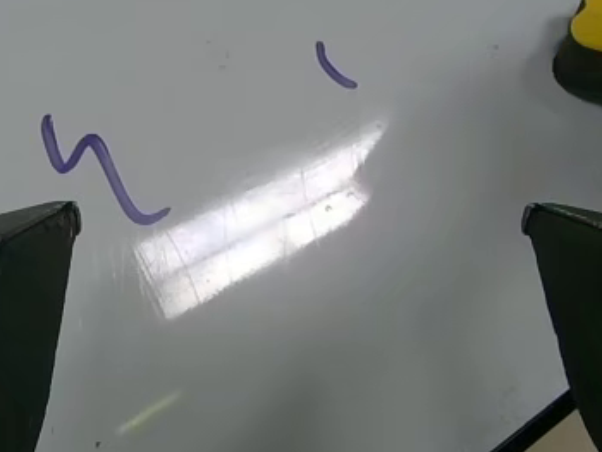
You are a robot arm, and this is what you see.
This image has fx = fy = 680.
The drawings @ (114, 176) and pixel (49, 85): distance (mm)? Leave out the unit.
28
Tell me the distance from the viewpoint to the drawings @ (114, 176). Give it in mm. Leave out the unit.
157
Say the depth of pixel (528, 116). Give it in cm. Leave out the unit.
20.5
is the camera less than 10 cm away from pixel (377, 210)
No.
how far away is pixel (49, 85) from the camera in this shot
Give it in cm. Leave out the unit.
15.8
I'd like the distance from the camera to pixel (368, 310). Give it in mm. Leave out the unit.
169
